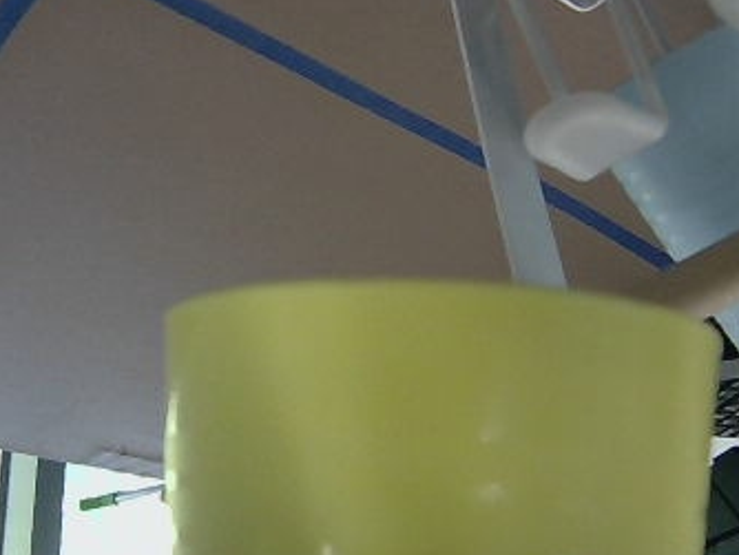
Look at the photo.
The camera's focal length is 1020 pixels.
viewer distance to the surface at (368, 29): 382 mm
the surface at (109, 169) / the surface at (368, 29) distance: 132 mm
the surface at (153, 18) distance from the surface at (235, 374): 292 mm
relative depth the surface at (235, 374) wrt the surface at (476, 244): -410 mm
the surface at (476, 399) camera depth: 95 mm
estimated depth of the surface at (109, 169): 436 mm
